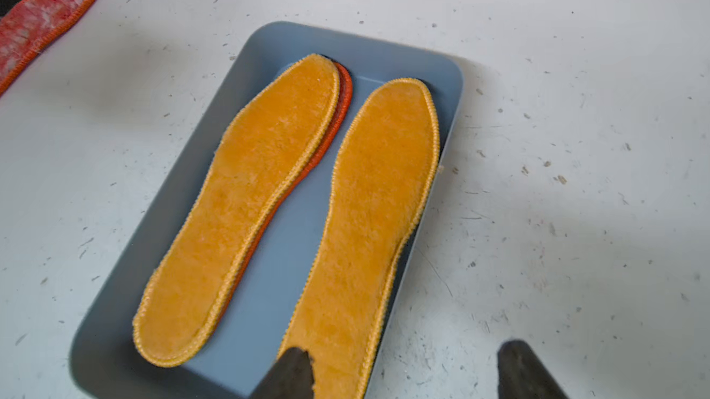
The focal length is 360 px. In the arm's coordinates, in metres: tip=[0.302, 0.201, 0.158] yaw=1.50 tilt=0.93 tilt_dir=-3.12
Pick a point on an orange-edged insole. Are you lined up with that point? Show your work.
Orange-edged insole: at (343, 99)
Spot straight below the gripper: (428, 361)
Offset right in the picture ≈ -0.065 m
Offset up in the picture ≈ 0.182 m
Picture right, in the arm's axes = (cos(yaw), sin(yaw)) = (cos(1.50), sin(1.50)) = (0.071, 0.997)
Picture up, in the arm's axes = (-sin(yaw), cos(yaw)) = (-0.997, 0.071)
Move = offset right × picture right + offset up × picture up = -0.065 × (0.071, 0.997) + 0.182 × (-0.997, 0.071) = (-0.186, -0.052) m
New position = tip + move = (0.302, 0.201) + (-0.186, -0.052) = (0.116, 0.149) m
Distance to move = √((-0.186)² + (-0.052)²) = 0.193 m
Lined up (within 0.02 m)? 0.193 ≥ 0.02, so no
